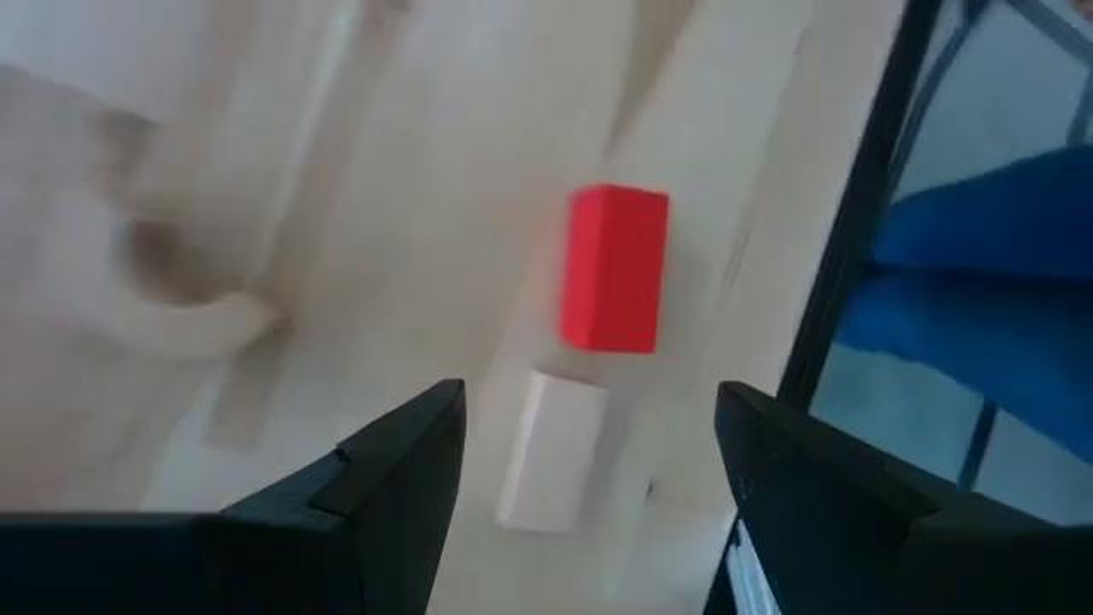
Reading the photo row by row from the bottom, which of the plain wood block at (567, 404) or the red block at (617, 214) would you reach first?
Answer:
The plain wood block.
Using screen coordinates where y increases downward, is the dy needed to move a cursor from the red block at (617, 214) to the plain wood block at (567, 404) positive or negative?
Answer:
Positive.
